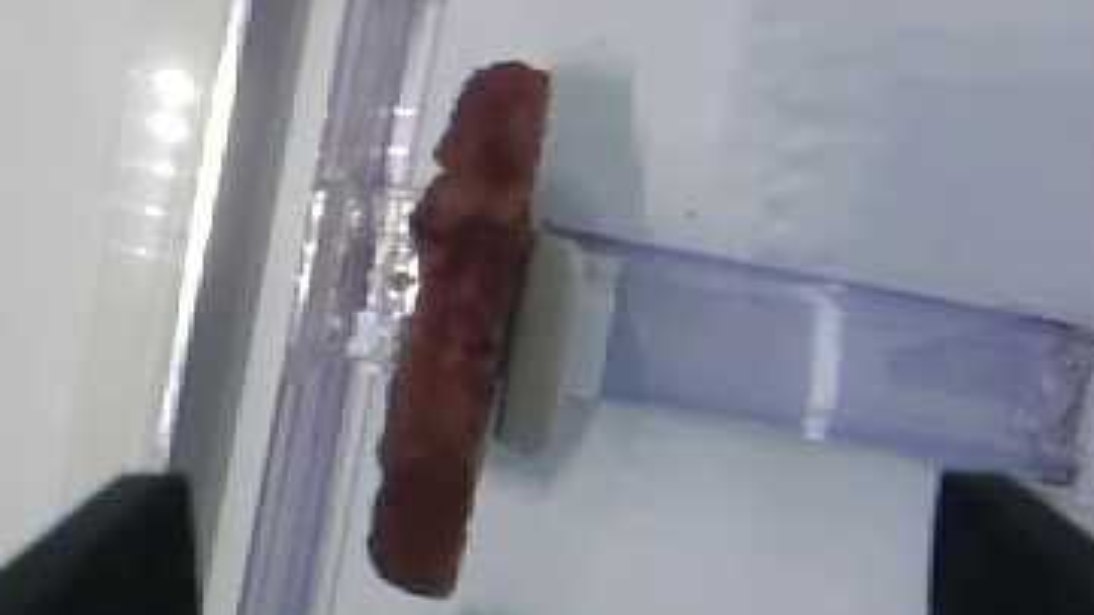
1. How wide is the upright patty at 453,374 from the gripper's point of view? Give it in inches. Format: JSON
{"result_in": 0.6}
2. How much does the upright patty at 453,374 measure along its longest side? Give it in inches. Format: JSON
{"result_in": 3.4}
